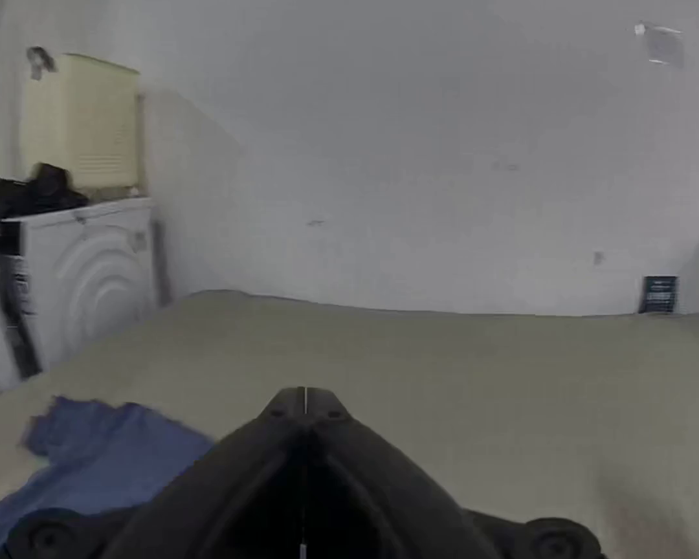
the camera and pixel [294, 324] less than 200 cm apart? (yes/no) yes
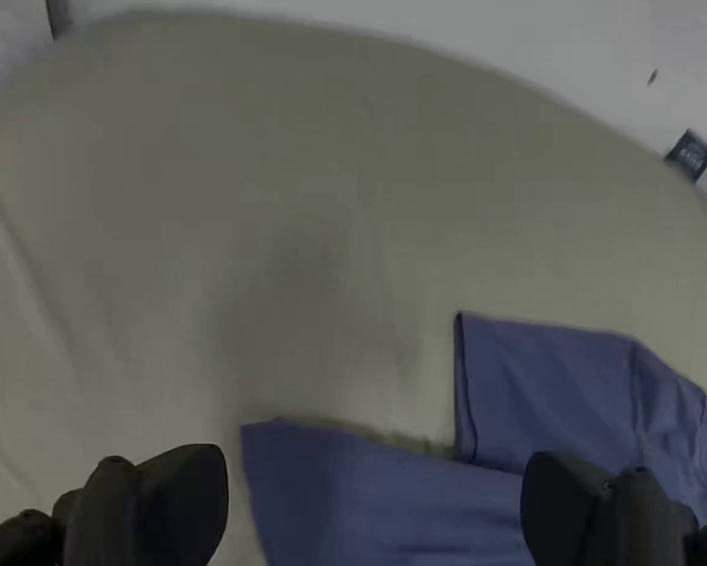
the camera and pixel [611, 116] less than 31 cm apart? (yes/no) no
